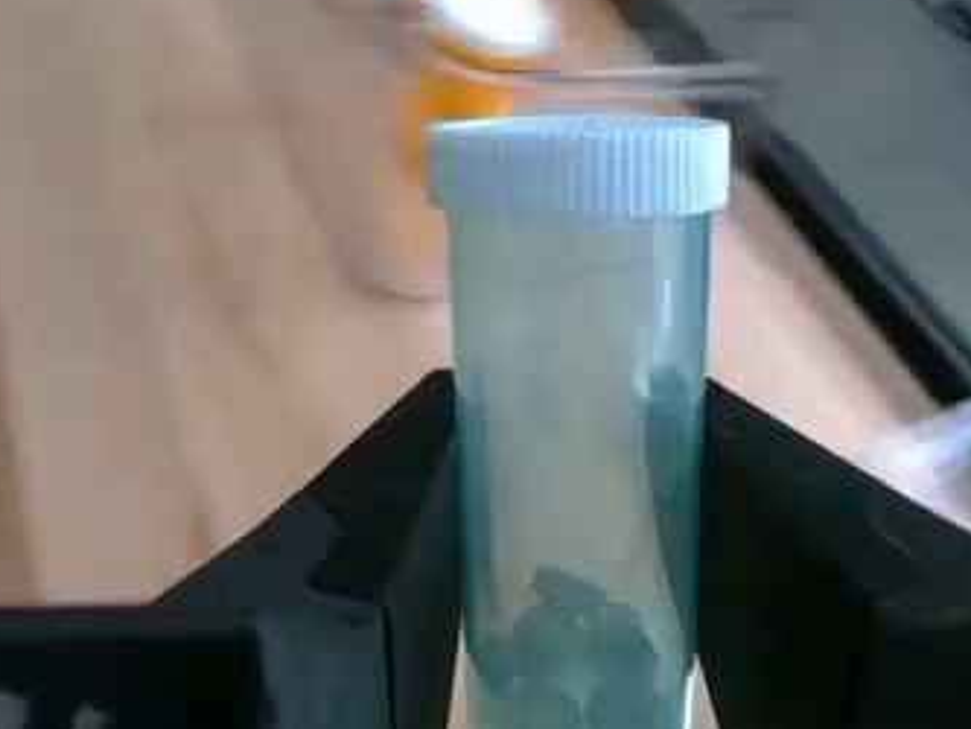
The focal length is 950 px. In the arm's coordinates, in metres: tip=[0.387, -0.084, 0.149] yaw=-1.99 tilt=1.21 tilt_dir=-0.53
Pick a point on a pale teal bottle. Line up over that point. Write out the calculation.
Pale teal bottle: pixel (578, 199)
Spot straight below the gripper: (579, 405)
Gap right in the picture ≈ -0.012 m
Gap up in the picture ≈ -0.004 m
Picture right, in the arm's axes = (cos(yaw), sin(yaw)) = (cos(-1.99), sin(-1.99)) = (-0.407, -0.913)
Picture up, in the arm's axes = (-sin(yaw), cos(yaw)) = (0.913, -0.407)
Move = gap right · picture right + gap up · picture up = -0.012 · (-0.407, -0.913) + (-0.004) · (0.913, -0.407) = (0.001, 0.013) m
Target = tip + move = (0.387, -0.084) + (0.001, 0.013) = (0.388, -0.071) m
Length of the move = √(0.001² + 0.013²) = 0.013 m
Lined up to begin with (within 0.02 m)? 0.013 < 0.02, so yes
